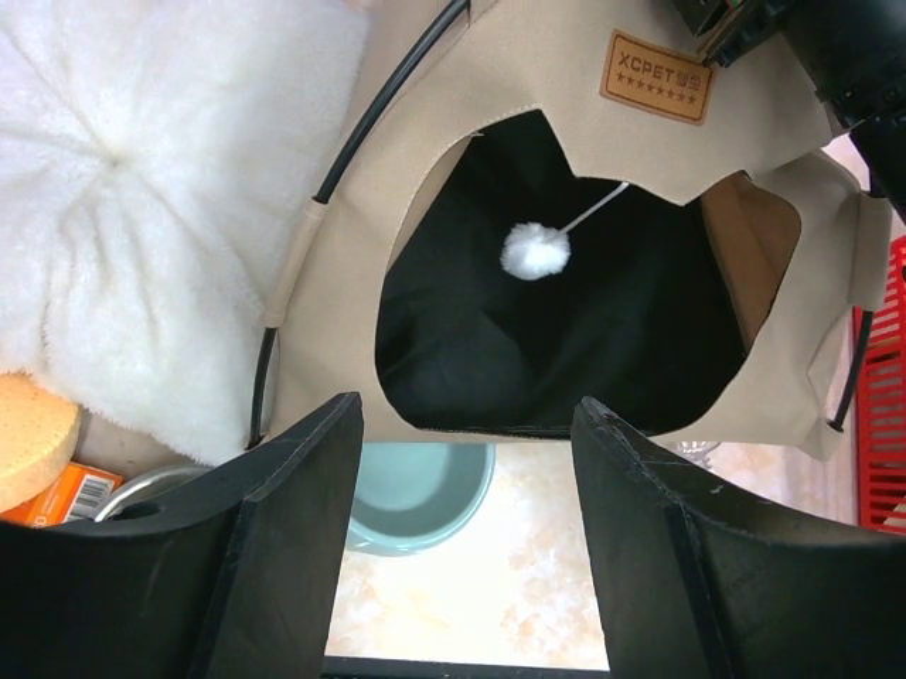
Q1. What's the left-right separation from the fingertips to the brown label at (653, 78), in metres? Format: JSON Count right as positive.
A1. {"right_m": 0.088}

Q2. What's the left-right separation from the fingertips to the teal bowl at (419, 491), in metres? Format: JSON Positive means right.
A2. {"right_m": -0.035}

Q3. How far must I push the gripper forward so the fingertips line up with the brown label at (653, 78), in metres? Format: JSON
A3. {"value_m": 0.179}

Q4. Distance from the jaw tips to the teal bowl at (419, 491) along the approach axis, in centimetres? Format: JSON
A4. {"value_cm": 11.1}

